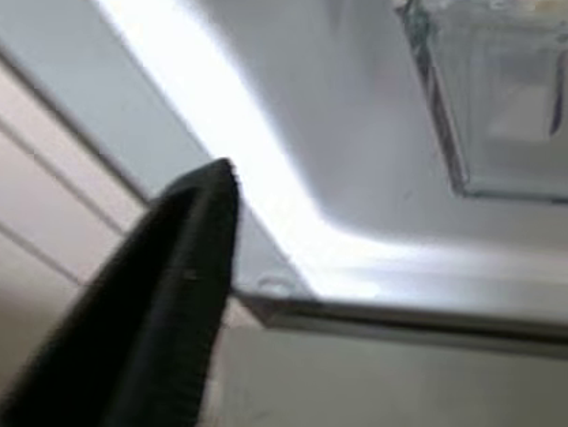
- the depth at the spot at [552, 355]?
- 0.274 meters
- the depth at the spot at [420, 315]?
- 0.288 meters
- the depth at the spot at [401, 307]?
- 0.286 meters
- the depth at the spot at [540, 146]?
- 0.245 meters
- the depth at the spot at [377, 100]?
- 0.237 meters
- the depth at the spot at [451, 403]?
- 0.278 meters
